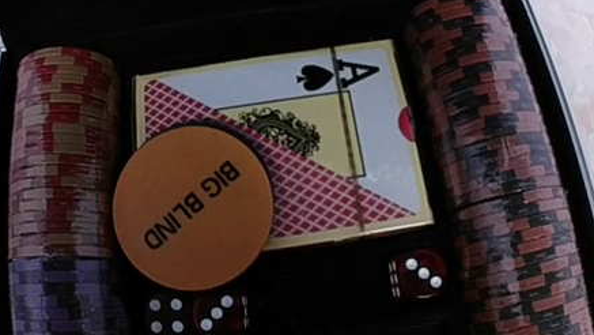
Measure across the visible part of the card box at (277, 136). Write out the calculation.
Actual size ≈ 6.2 cm
Opposite edges: (266, 57), (294, 246)
Size in pixels = sqrt((294 - 266)^2 + (246 - 57)^2) = 191 px
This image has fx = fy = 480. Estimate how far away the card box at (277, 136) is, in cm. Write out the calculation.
Distance = focal length * actual size / size in pixels = 480 * 6.2 / 191 = 15.6 cm
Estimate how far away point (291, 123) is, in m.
0.152
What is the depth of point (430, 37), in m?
0.153
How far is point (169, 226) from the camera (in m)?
0.133
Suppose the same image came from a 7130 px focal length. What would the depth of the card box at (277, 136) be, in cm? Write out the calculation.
Distance = focal length * actual size / size in pixels = 7130 * 6.2 / 191 = 231.4 cm
